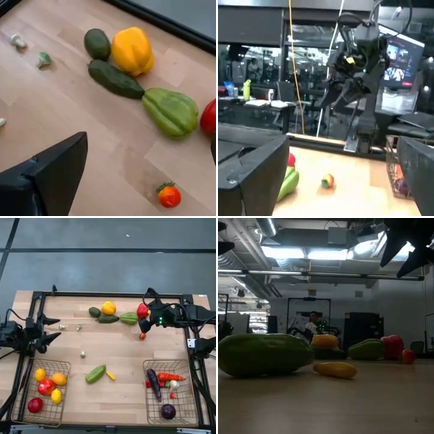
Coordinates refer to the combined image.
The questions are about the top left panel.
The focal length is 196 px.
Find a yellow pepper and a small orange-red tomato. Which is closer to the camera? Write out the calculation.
Yellow pepper: pixel (132, 50), depth ~ 34.1 cm
Small orange-red tomato: pixel (168, 196), depth ~ 27.6 cm
Depths: 27.6 < 34.1
Answer: small orange-red tomato
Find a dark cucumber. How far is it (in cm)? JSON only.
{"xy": [115, 78], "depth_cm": 36.6}
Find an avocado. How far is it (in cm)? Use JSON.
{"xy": [97, 44], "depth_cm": 38.7}
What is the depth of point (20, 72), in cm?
44.3
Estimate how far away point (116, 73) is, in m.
0.369
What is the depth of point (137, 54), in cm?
34.0
